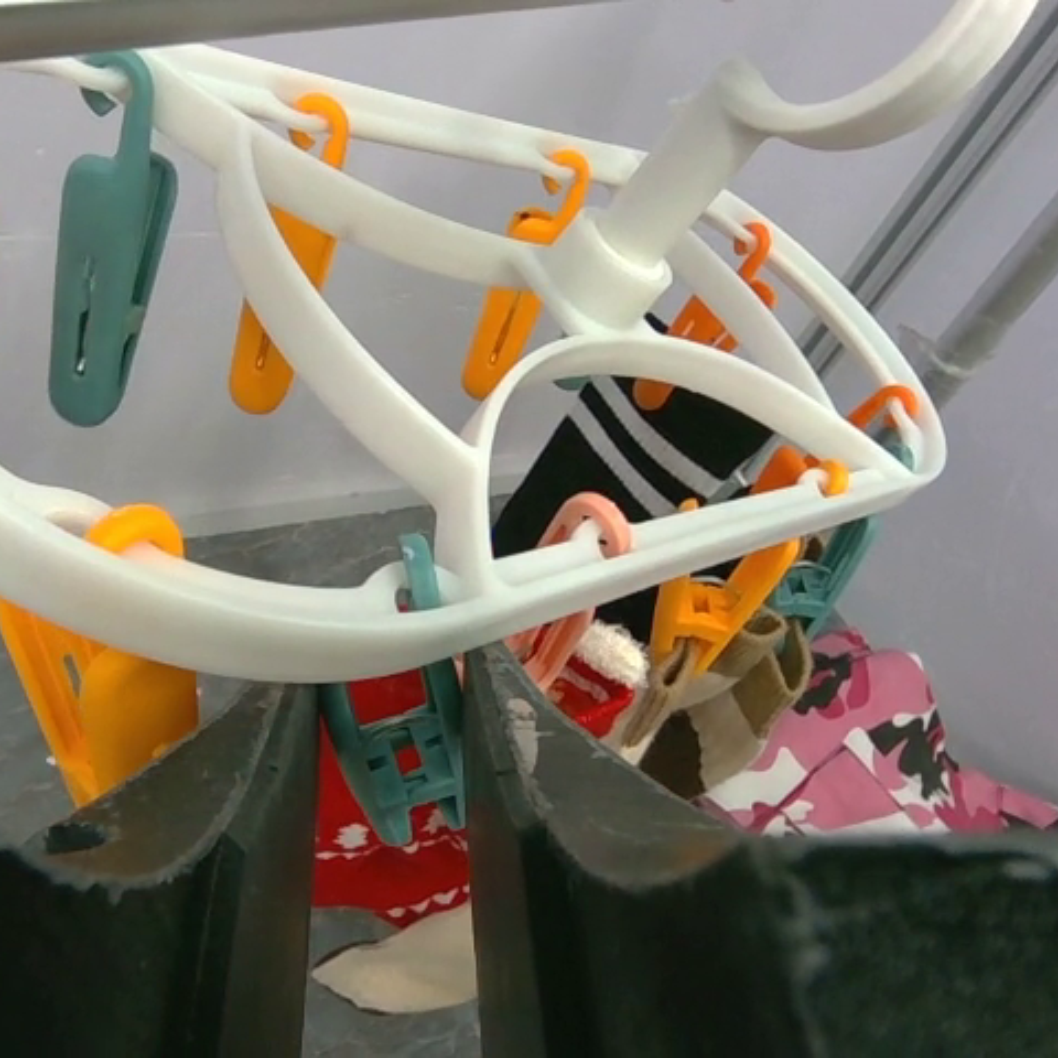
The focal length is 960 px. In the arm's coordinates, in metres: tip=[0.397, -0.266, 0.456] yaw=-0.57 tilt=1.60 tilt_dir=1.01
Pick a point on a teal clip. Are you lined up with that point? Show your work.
Teal clip: pixel (120, 188)
Where the gripper would land if lowered straight down: (393, 651)
Error right in the picture ≈ -0.057 m
Error up in the picture ≈ 0.078 m
Picture right, in the arm's axes = (cos(yaw), sin(yaw)) = (cos(-0.57), sin(-0.57)) = (0.842, -0.540)
Picture up, in the arm's axes = (-sin(yaw), cos(yaw)) = (0.540, 0.842)
Move = error right × picture right + error up × picture up = -0.057 × (0.842, -0.540) + 0.078 × (0.540, 0.842) = (-0.006, 0.096) m
Goal = tip + move = (0.397, -0.266) + (-0.006, 0.096) = (0.391, -0.170) m
Length of the move = √((-0.006)² + 0.096²) = 0.096 m
Lined up (within 0.02 m)? 0.096 ≥ 0.02, so no
